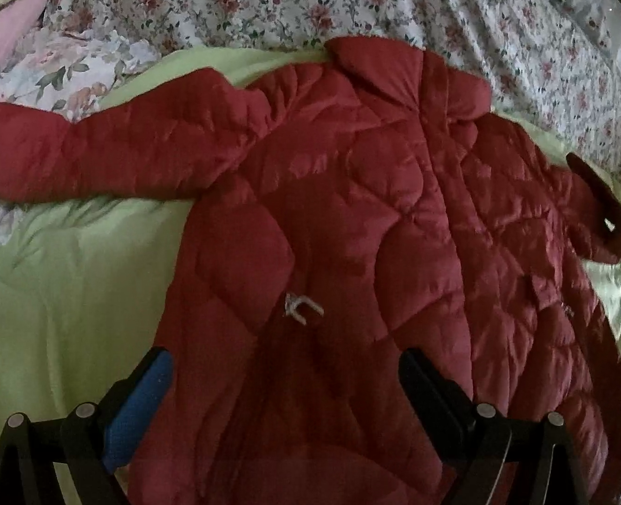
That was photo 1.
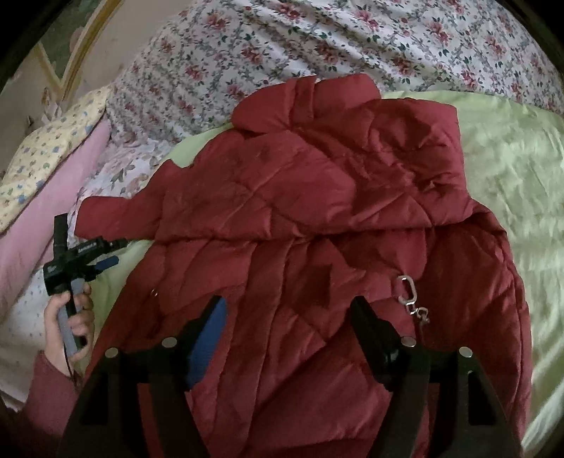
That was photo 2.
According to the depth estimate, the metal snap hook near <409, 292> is 5.5 in from the camera.
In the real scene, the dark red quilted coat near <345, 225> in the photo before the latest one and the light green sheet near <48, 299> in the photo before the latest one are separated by 12.1 in, point to point.
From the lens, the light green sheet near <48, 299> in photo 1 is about 7.9 in away.
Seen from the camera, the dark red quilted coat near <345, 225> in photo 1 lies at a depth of 9.3 in.
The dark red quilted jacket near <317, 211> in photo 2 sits 7.4 in from the camera.
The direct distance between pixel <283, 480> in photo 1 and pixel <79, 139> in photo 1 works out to 16.4 in.
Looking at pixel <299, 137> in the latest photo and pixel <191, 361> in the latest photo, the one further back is pixel <299, 137> in the latest photo.
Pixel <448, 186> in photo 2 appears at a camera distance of 6.1 in.
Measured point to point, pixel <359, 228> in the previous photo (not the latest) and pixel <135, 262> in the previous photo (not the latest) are 8.0 in apart.
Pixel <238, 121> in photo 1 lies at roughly 10.2 in from the camera.
